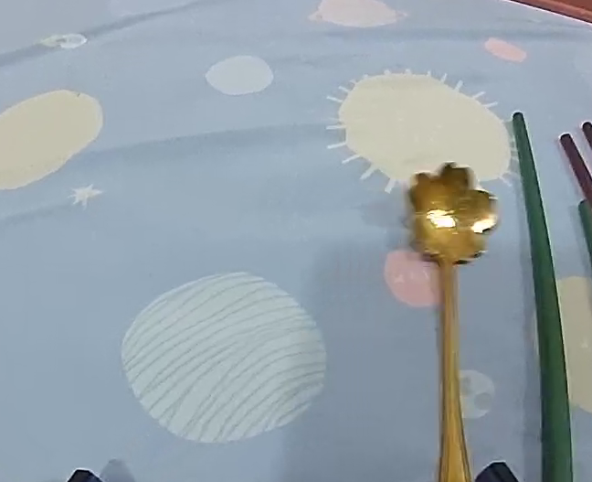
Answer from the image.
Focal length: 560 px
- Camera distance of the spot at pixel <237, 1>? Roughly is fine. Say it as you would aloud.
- Twenty-five centimetres
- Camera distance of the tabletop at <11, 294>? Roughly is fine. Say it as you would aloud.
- Fourteen centimetres
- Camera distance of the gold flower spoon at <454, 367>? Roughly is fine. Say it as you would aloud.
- Thirteen centimetres
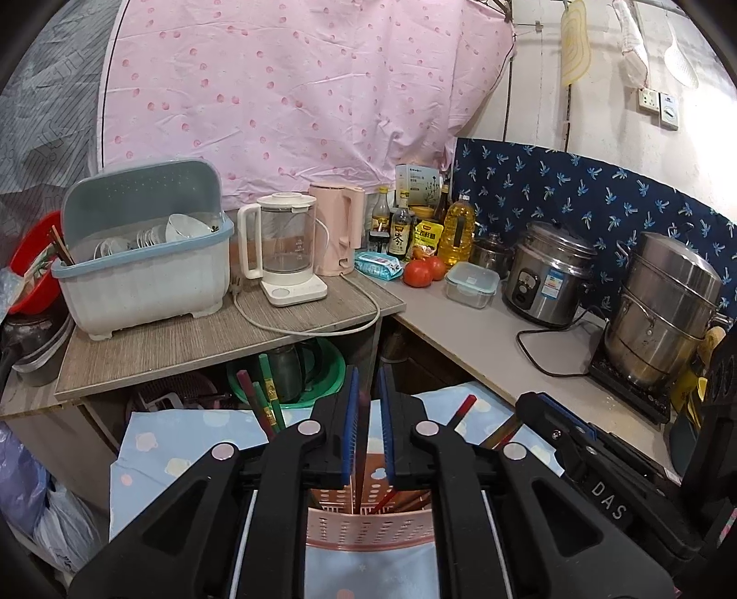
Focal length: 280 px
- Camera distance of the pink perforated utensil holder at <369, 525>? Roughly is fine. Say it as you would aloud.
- Nineteen centimetres
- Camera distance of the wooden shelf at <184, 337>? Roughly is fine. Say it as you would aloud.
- Forty-six centimetres
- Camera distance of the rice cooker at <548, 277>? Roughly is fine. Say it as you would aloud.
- Sixty-four centimetres
